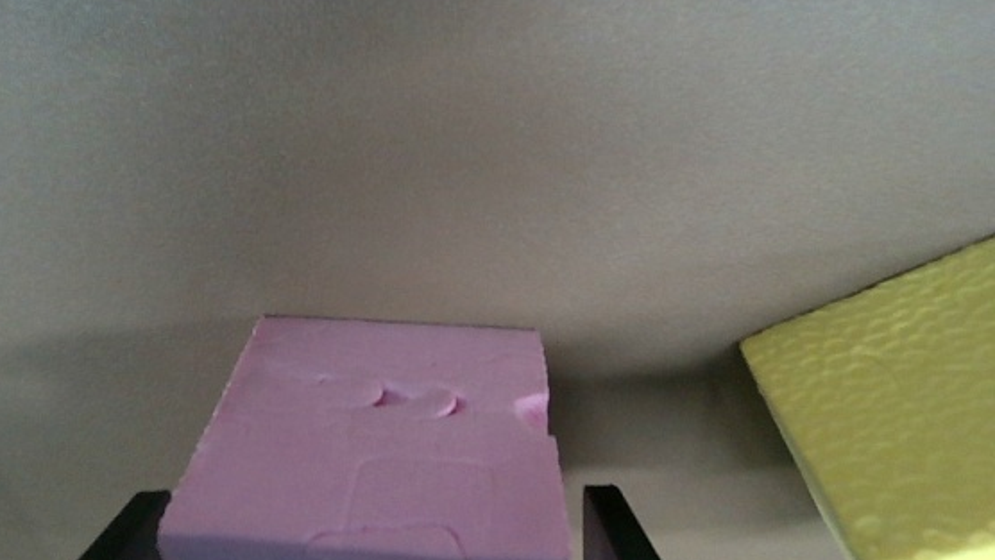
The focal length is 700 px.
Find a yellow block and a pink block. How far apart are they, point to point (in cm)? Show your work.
Yellow block: at (877, 383), depth ≈ 12.4 cm
Pink block: at (364, 519), depth ≈ 10.7 cm
Offset across the image ≈ 9.3 cm
Depth offset = 12.4 - 10.7 = 1.7 cm
Straight-line distance = sqrt(offset across the image^2 + depth offset^2) = sqrt(9.3^2 + 1.7^2) = 9.5 cm
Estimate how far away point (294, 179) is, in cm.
13.7
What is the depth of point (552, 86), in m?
0.125
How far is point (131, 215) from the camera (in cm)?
14.3
